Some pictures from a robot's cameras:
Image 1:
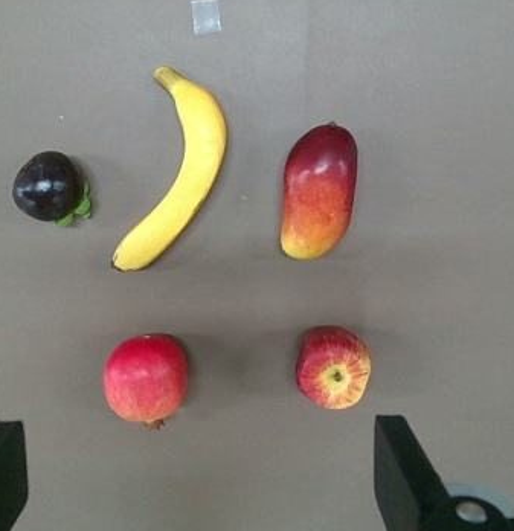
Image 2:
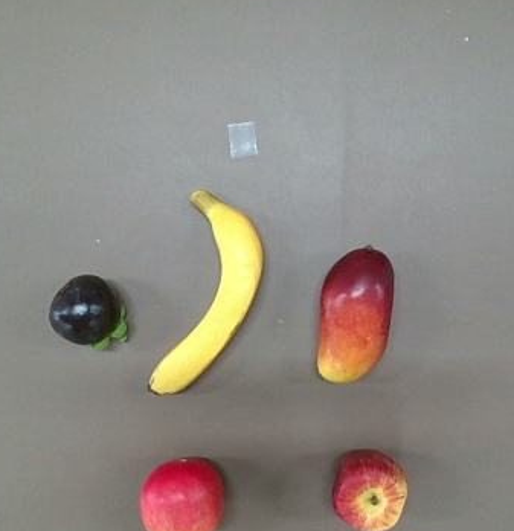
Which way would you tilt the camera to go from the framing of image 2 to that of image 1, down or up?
Down.
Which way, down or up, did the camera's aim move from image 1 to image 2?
Up.
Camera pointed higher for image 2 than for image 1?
Yes.
